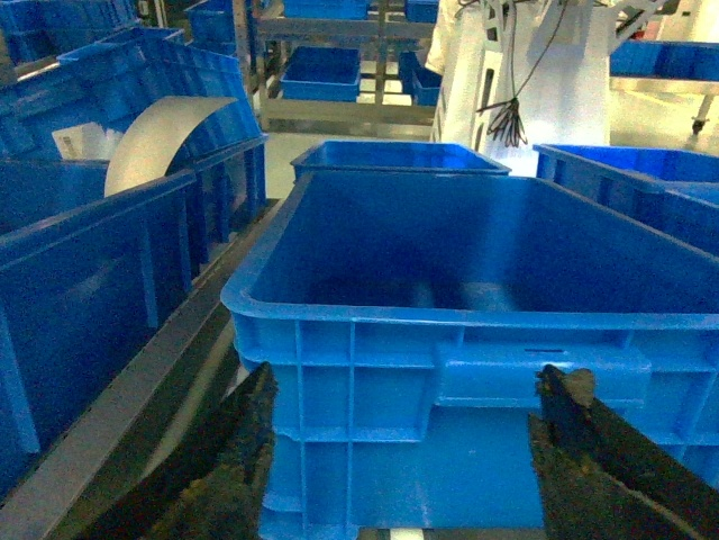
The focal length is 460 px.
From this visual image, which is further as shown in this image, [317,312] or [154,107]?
[154,107]

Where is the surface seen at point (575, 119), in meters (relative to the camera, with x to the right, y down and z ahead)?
(0.564, -0.443, 1.237)

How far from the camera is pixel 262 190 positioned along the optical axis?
100.4 cm

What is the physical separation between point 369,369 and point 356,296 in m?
0.38

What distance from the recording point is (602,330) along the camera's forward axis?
0.22 meters

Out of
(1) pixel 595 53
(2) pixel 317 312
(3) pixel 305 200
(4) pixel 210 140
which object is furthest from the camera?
(1) pixel 595 53

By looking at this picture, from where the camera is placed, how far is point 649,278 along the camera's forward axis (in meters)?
0.37

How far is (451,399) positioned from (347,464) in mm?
76

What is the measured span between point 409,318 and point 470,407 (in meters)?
0.07

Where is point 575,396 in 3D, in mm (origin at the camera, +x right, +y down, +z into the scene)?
(38, 21, 84)

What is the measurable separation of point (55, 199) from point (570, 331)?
0.64m

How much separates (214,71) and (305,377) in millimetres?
750

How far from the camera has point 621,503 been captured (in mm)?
67

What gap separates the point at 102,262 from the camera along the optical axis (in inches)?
15.63

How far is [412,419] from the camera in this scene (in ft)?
0.79

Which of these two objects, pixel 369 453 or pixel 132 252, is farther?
pixel 132 252

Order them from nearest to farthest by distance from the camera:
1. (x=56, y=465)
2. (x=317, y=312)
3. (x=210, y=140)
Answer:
(x=317, y=312) < (x=56, y=465) < (x=210, y=140)

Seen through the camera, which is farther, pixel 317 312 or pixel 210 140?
pixel 210 140

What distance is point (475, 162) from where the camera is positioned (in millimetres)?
841

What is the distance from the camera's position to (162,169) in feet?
1.71

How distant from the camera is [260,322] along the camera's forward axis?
21.6 cm

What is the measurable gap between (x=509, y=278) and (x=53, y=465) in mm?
555

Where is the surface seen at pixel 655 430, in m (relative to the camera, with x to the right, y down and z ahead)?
(0.157, 0.082, 0.248)
